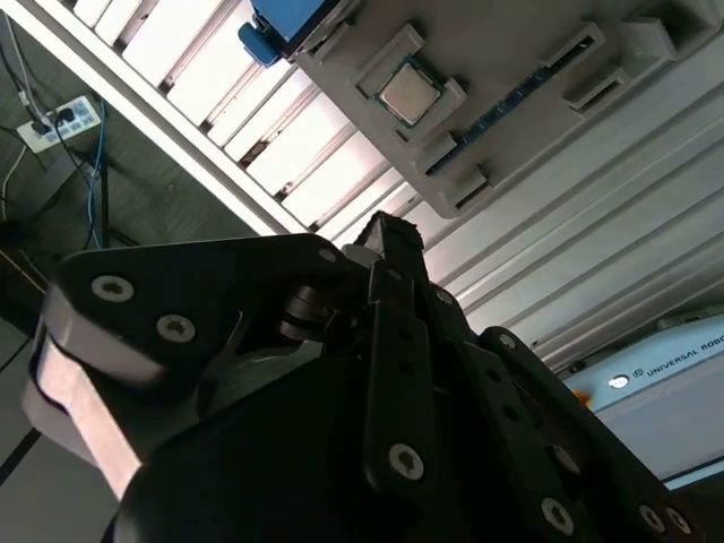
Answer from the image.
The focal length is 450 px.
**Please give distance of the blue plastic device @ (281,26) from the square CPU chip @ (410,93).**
0.159 metres

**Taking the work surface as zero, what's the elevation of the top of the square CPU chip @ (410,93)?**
0.021 metres

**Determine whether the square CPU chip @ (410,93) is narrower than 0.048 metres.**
yes

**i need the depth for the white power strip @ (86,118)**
1.174 metres

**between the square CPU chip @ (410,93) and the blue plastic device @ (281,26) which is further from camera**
the square CPU chip

